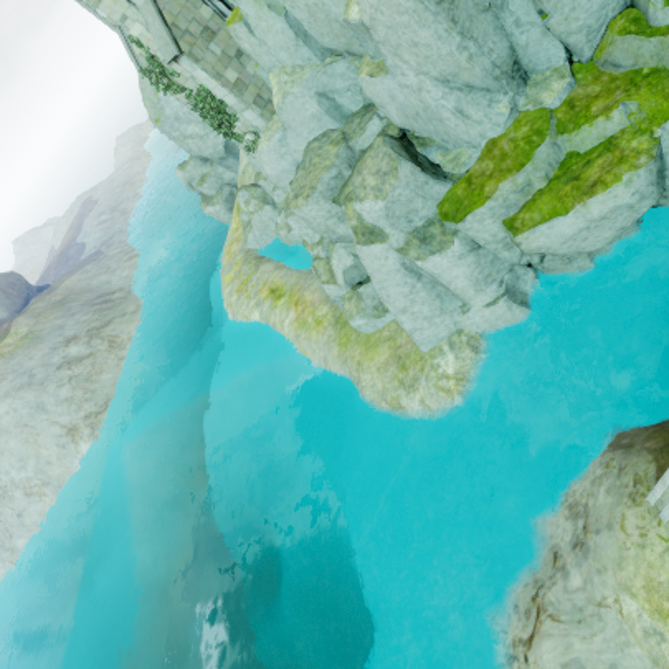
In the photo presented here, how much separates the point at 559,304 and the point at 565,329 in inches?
32.7

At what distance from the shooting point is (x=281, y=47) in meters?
16.4

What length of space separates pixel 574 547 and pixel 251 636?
17766 millimetres

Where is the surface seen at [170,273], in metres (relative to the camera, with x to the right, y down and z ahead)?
(-12.82, -5.05, 44.49)

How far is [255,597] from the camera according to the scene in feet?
77.2

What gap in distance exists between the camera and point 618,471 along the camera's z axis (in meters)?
8.94

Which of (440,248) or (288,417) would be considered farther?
(288,417)

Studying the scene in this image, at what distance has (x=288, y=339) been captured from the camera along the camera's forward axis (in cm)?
2267

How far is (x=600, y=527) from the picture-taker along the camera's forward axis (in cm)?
888

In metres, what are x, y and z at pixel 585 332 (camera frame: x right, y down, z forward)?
(6.30, -0.05, 12.51)

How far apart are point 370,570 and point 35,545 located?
29.3 meters

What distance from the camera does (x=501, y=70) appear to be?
450 inches

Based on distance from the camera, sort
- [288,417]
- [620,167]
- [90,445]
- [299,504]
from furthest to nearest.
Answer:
[90,445], [288,417], [299,504], [620,167]

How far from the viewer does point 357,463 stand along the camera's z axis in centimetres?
1657

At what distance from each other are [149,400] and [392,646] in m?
26.6

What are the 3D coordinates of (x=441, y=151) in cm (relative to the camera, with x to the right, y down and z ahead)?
(286, -483, 1339)

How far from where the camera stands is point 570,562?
9.54m

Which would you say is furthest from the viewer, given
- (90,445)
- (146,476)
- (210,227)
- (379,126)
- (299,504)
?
(210,227)

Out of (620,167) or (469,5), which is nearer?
(620,167)

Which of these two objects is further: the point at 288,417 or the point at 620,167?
the point at 288,417

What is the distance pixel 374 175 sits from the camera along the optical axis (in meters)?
13.0

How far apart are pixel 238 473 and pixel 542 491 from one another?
15870 millimetres

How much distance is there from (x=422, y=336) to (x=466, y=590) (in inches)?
254
